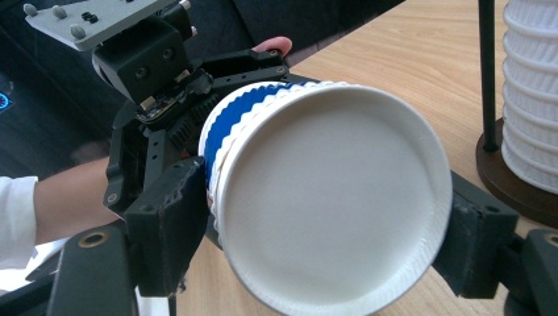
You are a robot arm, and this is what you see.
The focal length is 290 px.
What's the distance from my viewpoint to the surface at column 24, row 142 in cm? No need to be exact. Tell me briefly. Estimated at 94 centimeters.
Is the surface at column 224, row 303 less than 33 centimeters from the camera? Yes.
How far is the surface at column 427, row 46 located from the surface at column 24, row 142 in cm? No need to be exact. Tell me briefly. Approximately 119 centimeters.
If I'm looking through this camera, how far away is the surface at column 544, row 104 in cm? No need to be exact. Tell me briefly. Looks like 13 centimeters.
